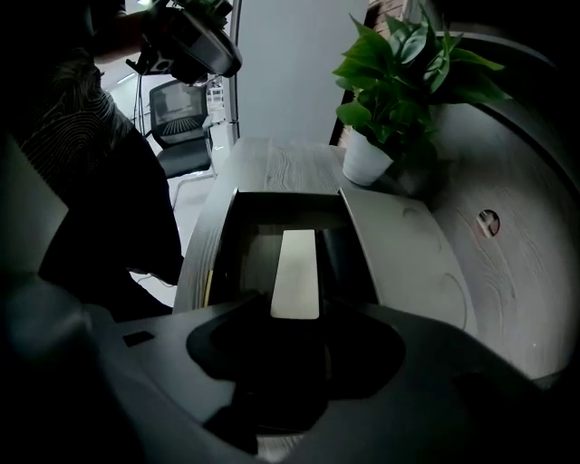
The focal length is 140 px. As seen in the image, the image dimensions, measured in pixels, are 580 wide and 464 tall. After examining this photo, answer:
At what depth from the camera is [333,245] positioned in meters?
0.144

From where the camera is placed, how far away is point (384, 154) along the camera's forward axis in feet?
0.630

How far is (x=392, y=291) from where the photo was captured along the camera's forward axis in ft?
0.330

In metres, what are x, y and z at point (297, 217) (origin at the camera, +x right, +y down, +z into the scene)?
(0.007, -0.020, 0.188)

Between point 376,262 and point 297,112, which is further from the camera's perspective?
point 297,112

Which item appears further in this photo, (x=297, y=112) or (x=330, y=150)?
(x=297, y=112)

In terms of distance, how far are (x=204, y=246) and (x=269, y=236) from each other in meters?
0.082

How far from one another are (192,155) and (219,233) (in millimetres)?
1006

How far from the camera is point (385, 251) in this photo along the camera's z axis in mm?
124

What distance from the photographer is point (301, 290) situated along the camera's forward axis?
108 millimetres

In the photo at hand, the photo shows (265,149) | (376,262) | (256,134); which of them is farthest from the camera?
(256,134)

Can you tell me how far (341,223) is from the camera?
186 millimetres

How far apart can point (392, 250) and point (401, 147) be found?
0.173 m

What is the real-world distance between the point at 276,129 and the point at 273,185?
574mm

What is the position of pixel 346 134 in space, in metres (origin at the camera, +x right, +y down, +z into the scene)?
(0.285, -0.513, 0.610)

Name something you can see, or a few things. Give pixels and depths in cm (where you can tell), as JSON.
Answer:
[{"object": "dark container", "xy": [224, 240]}, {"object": "grey wood-grain counter", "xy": [272, 168], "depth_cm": 26.0}, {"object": "leafy potted plant", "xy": [399, 81]}, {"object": "remote control", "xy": [295, 267], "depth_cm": 11.9}]

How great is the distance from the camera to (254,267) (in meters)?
0.145

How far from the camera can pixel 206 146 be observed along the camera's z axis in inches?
32.65
